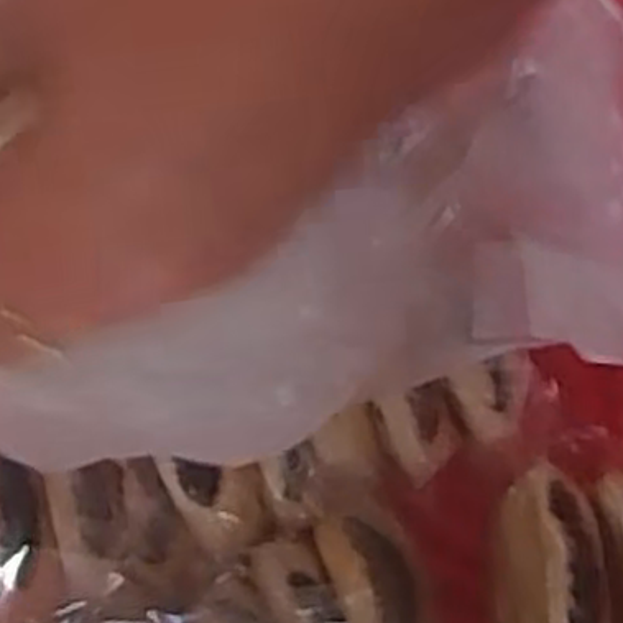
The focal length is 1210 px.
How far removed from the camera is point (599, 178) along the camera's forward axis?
0.501 metres

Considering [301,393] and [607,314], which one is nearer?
[301,393]

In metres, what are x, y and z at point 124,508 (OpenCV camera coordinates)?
(-0.081, 0.085, 0.519)

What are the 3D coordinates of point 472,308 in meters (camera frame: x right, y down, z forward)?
(0.070, -0.001, 0.529)

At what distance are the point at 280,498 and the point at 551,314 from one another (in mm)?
142

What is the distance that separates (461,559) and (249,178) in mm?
371

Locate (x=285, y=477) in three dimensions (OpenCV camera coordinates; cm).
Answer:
(-1.2, 7.3, 53.0)

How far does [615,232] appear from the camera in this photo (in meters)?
0.501

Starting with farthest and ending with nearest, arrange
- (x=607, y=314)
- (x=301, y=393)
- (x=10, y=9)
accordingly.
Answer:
(x=607, y=314) > (x=301, y=393) > (x=10, y=9)

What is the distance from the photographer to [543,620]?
520 mm

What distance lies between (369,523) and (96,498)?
118 mm

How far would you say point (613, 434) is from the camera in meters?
0.545

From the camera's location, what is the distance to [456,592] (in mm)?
577

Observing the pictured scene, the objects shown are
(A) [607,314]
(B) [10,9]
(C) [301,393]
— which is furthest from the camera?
(A) [607,314]

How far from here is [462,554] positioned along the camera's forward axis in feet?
1.905

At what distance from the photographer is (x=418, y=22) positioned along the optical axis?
249mm

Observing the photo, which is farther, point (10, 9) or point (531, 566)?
point (531, 566)

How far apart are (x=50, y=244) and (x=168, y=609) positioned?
29.6 cm

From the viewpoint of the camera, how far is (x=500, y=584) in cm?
56.0

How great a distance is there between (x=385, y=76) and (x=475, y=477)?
14.45 inches

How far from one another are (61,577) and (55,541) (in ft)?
0.050

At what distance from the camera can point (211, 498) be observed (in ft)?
1.682

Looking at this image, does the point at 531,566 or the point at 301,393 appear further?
the point at 531,566
